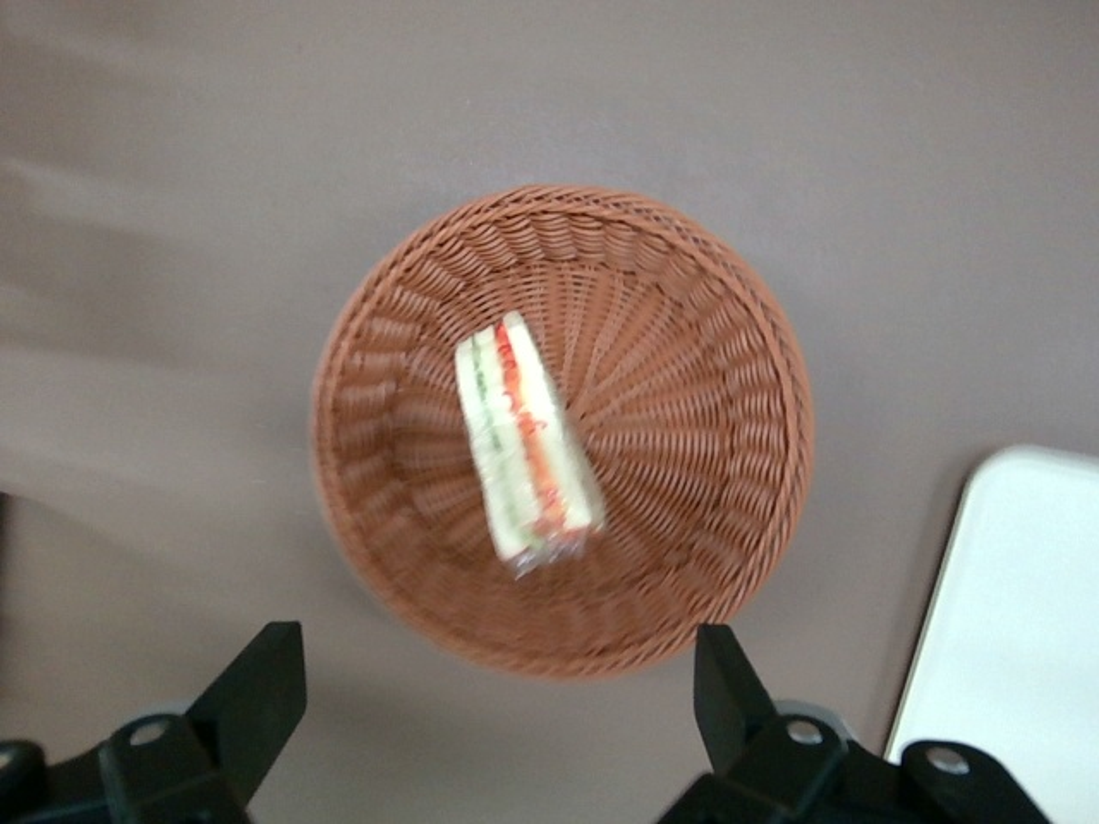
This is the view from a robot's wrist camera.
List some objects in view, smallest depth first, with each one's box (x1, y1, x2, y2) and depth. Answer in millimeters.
- wrapped sandwich: [455, 312, 604, 577], 324 mm
- brown wicker basket: [314, 185, 812, 676], 419 mm
- white rectangular tray: [886, 446, 1099, 824], 452 mm

